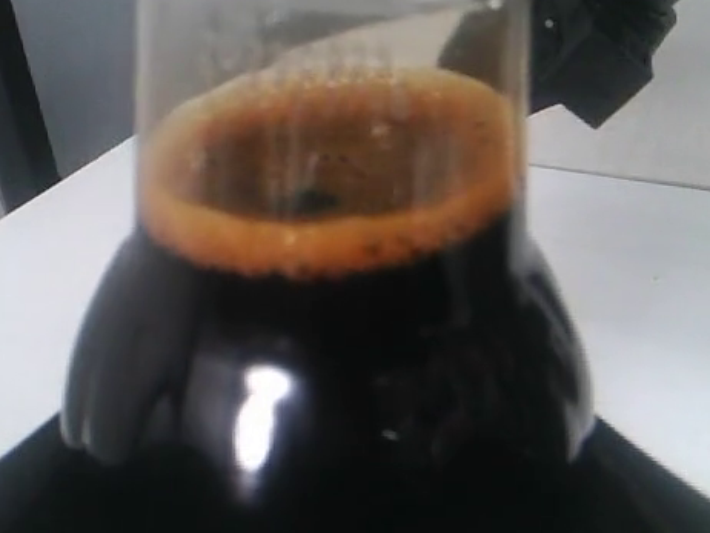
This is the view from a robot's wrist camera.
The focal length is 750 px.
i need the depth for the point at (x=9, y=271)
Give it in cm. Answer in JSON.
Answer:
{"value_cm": 54.7}
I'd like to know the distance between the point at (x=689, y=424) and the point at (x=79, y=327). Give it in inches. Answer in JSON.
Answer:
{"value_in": 14.1}
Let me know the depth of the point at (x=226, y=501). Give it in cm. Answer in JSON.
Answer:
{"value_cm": 7.8}
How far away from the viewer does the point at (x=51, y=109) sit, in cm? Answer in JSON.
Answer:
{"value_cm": 100.2}
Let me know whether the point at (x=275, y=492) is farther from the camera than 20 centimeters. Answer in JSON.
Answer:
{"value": false}
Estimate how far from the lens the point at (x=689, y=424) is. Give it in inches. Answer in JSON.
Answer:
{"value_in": 15.5}
